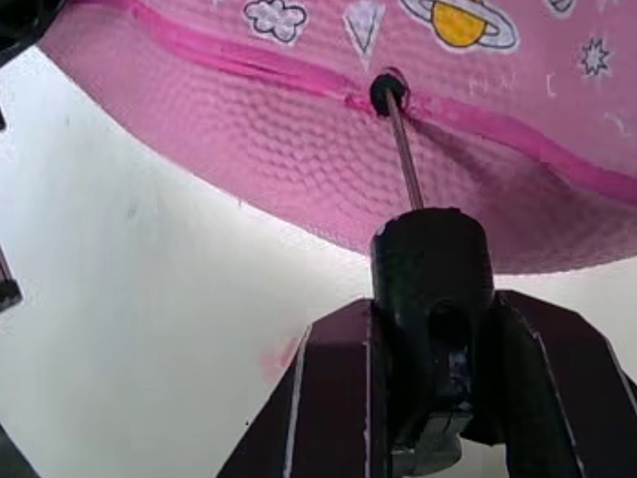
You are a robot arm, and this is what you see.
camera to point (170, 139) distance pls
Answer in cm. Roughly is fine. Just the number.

14

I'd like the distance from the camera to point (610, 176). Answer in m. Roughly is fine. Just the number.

0.09

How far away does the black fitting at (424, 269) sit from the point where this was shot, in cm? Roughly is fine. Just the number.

10

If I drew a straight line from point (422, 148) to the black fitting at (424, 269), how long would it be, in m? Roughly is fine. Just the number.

0.02

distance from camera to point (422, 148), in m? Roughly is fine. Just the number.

0.11

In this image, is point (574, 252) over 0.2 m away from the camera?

no

